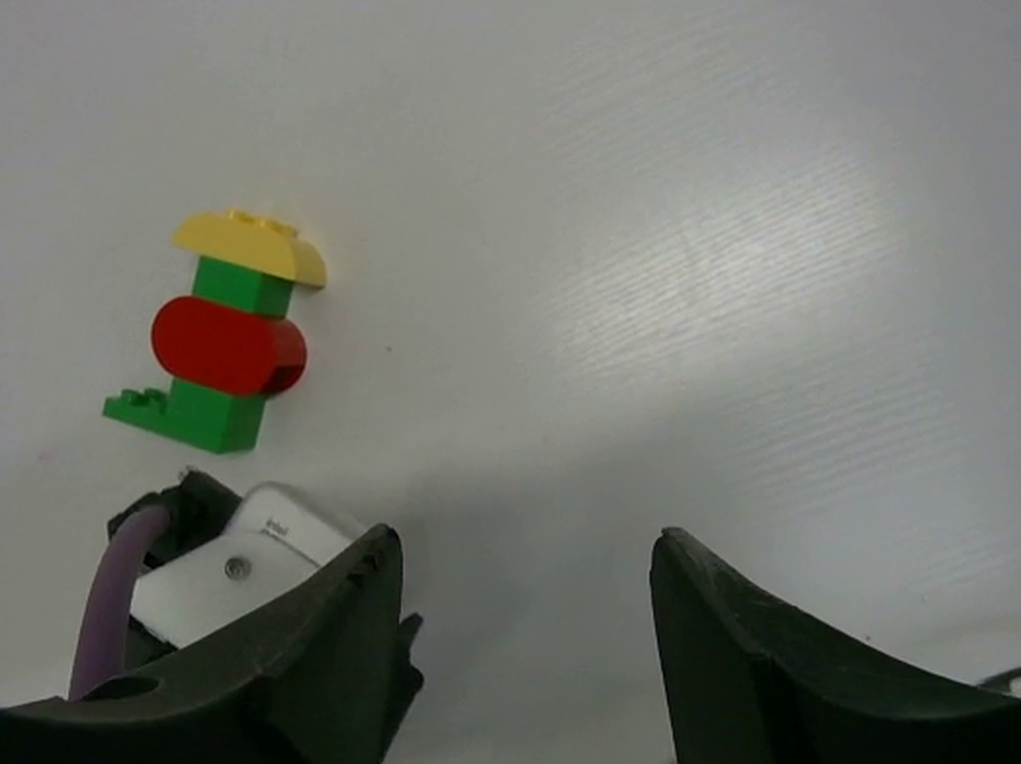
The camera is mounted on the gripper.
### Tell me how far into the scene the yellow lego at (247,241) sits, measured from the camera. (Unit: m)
0.329 m

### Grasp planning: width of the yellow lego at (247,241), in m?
0.023 m

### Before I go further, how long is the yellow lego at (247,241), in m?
0.061 m

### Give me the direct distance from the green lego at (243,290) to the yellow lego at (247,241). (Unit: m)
0.021 m

